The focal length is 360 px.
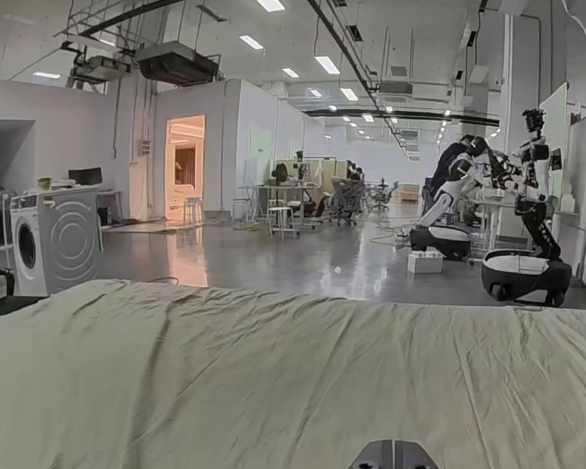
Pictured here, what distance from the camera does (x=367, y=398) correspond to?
0.521 m

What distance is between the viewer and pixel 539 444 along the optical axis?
1.123ft

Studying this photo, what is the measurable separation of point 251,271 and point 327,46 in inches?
220.48

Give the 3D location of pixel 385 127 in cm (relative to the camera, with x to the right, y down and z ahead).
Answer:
(185.0, -231.3, 726.8)

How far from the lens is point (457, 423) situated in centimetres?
42.7

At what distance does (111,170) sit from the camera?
729.8cm

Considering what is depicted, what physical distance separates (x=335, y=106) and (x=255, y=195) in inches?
102.61

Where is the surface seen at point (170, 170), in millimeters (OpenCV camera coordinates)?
(-2775, -1459, 7827)

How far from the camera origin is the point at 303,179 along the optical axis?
7111 millimetres

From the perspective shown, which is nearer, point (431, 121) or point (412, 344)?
point (412, 344)

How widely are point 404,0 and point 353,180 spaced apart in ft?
12.611

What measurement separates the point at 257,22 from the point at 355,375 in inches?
311.45

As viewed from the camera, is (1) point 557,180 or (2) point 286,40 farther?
(2) point 286,40

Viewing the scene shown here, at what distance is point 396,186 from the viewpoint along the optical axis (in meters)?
6.811

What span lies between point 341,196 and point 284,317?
603.3 centimetres

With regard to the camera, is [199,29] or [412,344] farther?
[199,29]

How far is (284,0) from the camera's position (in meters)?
4.654

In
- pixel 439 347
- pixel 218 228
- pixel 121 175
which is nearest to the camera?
pixel 439 347

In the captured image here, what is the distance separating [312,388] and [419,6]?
755.8 centimetres

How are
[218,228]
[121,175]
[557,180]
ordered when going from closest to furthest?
[557,180]
[218,228]
[121,175]

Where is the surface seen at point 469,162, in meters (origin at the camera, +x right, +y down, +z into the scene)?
(1.890, -0.861, 3.589)

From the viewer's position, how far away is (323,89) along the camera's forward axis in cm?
783.3

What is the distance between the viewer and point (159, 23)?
6.682 metres
